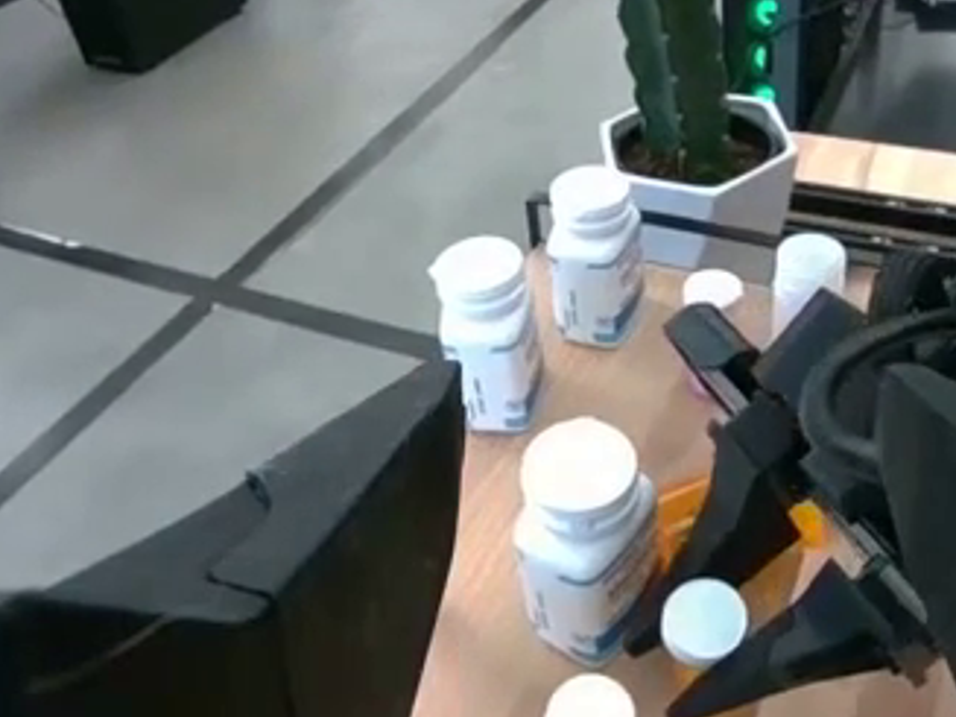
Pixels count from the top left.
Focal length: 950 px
sideways offset of the white cap at (706, 613) from fingertips	2.2 centimetres right
alignment offset from the tool axis to the white bottle at (589, 498)	1.6 centimetres left; 12.9 centimetres down
the white cap at (706, 613) vertical displacement from TCP boresight, wrist camera	15.9 centimetres down
